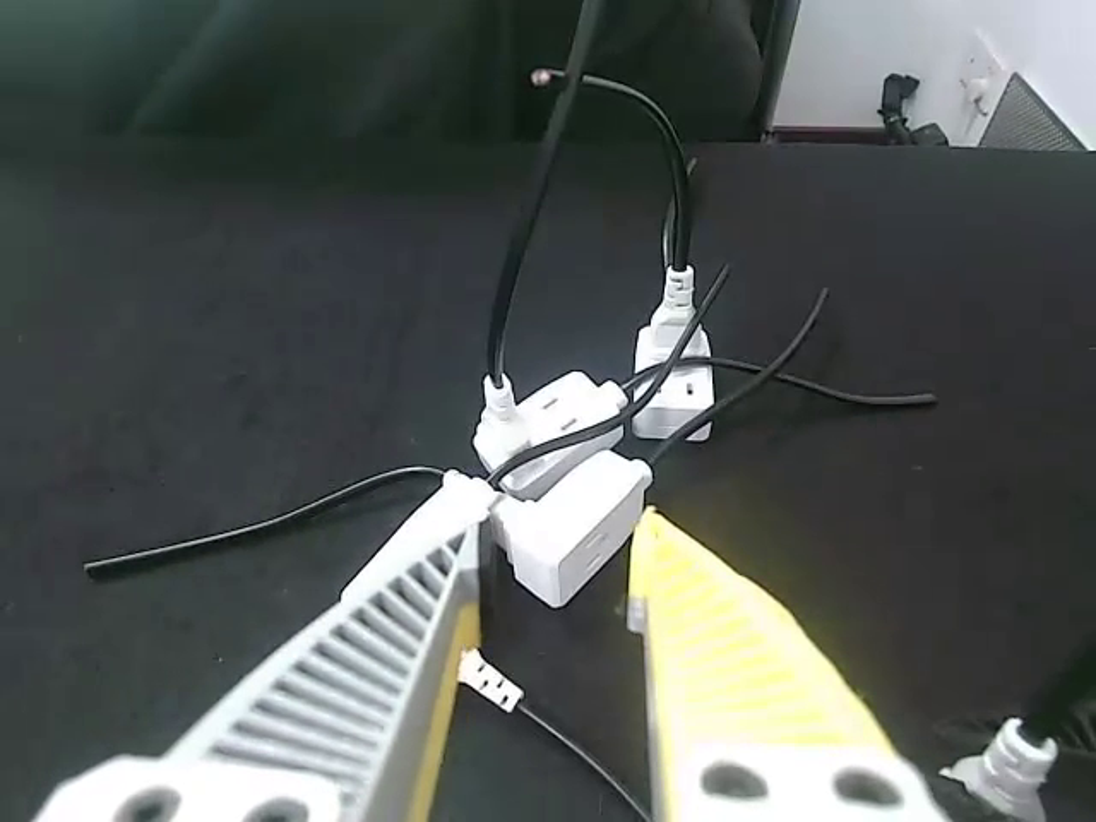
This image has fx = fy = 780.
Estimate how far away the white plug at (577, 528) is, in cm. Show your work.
True size ≈ 4.8 cm
Edges: (510, 562), (642, 496)
Size in the image = √((642 - 510)² + (562 - 496)²) = 148 px
Depth = focal length × true size / size in the image = 780 × 4.8 / 148 = 25.3 cm
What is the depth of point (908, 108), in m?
1.375
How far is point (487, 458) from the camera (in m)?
0.267
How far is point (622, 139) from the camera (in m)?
0.460
